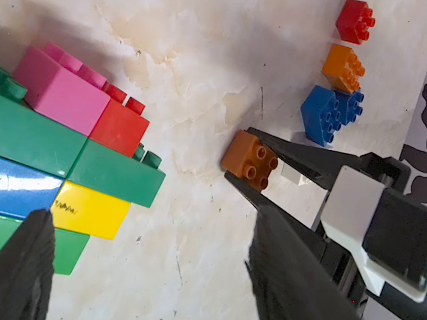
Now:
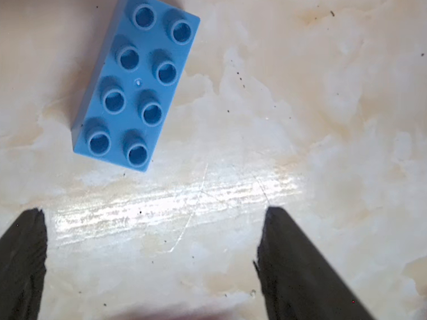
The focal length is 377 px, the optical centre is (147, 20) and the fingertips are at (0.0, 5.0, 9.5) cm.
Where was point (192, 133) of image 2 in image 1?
out of view
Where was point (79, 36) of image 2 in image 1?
out of view
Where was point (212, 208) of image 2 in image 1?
out of view
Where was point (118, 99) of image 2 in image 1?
out of view
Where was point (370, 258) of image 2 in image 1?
[211, 74]
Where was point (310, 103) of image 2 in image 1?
out of view
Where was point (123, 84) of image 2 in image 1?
out of view
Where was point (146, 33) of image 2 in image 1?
out of view
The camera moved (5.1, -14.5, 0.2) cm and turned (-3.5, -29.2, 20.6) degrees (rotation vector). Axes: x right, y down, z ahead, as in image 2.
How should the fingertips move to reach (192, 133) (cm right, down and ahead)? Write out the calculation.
Match in image 1: out of view, so can't triangulate
Depth by eye: about 17.6 cm
Right of the camera: about 2.1 cm
Down from the camera: about 4.9 cm
Offset = (right, down, depth) - fingertips = (2.1, 4.9, 17.6) - (0.0, 5.0, 9.5) = (2.1, -0.1, 8.1) cm
Between the fingers? no
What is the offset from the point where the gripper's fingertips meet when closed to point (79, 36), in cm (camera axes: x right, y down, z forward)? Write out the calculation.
Match in image 1: out of view, so can't triangulate
Depth by eye: about 15.9 cm
Right of the camera = (x - centre x) * depth / focal length = (79 - 147) * 15.9 / 377 = -2.9 cm
Down from the camera = (y - centre y) * depth / focal length = (36 - 20) * 15.9 / 377 = 0.7 cm
Offset = (right, down, depth) - fingertips = (-2.9, 0.7, 15.9) - (0.0, 5.0, 9.5) = (-2.9, -4.3, 6.4) cm
Between the fingers? no
